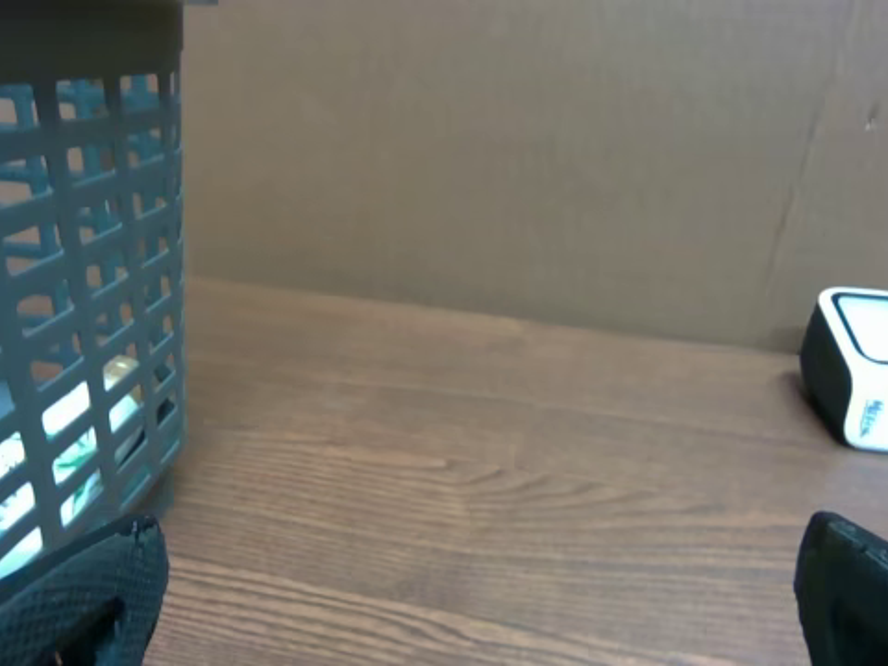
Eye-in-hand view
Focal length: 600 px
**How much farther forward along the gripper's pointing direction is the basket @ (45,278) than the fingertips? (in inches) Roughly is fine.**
5 in

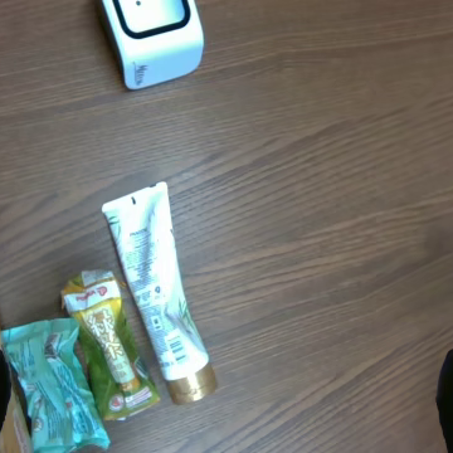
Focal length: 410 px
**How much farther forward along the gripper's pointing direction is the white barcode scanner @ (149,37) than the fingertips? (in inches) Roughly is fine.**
15 in

